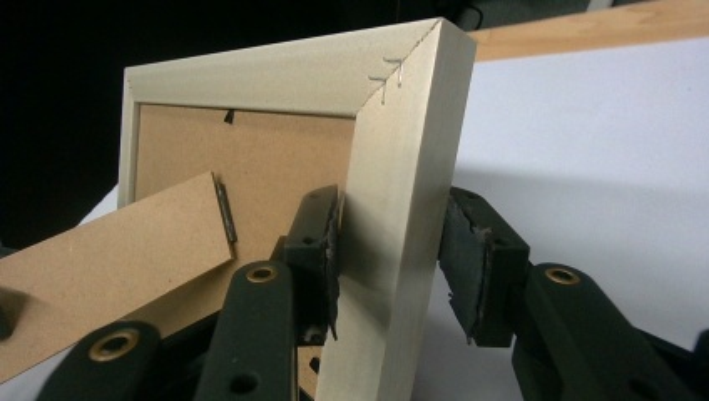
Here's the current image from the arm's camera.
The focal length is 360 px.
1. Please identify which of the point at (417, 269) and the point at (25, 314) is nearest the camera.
the point at (417, 269)
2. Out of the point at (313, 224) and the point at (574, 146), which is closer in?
the point at (313, 224)
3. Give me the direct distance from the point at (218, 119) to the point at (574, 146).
approx. 20.1 cm
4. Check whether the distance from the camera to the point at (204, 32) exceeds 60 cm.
yes
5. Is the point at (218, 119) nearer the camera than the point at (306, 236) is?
no
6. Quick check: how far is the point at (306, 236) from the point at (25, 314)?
approx. 18.0 cm
